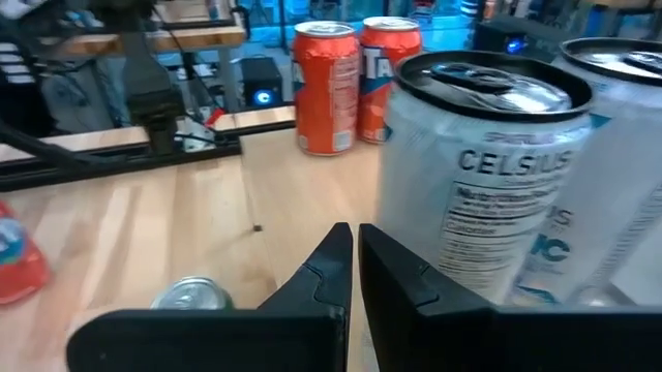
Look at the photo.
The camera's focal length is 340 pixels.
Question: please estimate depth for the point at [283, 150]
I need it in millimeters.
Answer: 366 millimeters.

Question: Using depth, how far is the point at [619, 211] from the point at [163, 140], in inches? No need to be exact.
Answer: 24 inches.

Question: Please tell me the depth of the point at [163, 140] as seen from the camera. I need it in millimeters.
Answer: 589 millimeters.

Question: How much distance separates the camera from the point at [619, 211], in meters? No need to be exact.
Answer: 0.12 meters.

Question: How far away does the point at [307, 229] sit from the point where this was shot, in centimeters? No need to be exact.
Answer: 27 centimeters.

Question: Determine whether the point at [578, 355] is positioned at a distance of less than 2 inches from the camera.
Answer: Yep.

